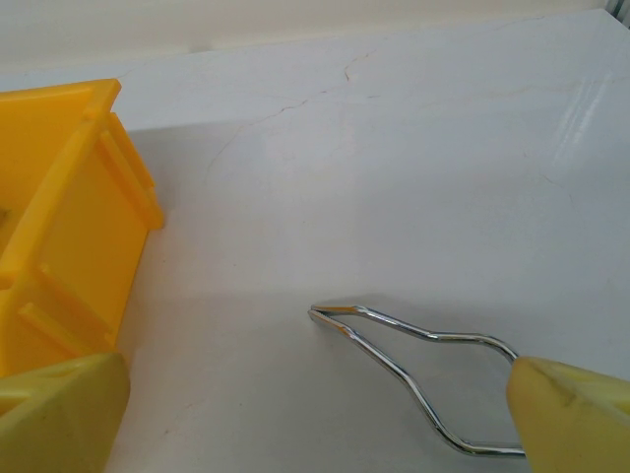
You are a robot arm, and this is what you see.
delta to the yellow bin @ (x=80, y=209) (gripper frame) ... left 0.098 meters / up 0.011 meters / forward 0.076 meters
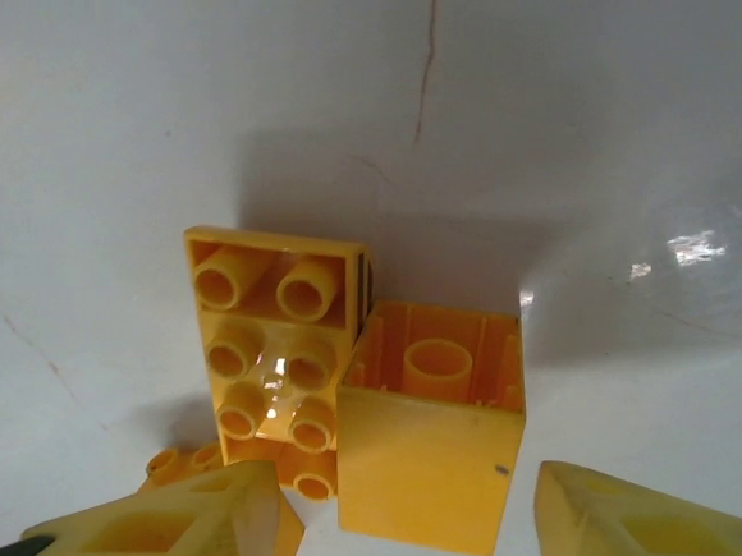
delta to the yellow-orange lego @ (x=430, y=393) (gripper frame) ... right 0.004 meters / up 0.019 meters / forward 0.004 meters
